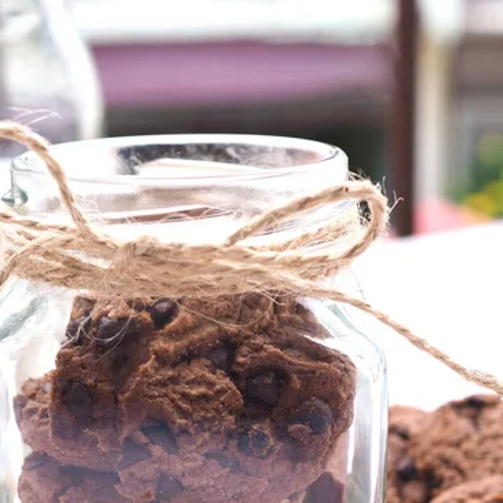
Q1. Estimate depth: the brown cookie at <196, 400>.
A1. 34.8 centimetres from the camera.

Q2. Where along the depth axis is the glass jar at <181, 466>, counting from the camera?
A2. Around 34.8 centimetres.

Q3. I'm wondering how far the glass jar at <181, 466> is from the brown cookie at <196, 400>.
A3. I get 1.2 centimetres.

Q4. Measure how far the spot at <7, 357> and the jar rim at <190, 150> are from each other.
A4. About 6.3 centimetres.

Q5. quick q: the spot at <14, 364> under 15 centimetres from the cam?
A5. No

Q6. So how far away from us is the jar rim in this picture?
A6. 39.9 centimetres, roughly.

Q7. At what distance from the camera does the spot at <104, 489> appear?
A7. 35.4 centimetres.

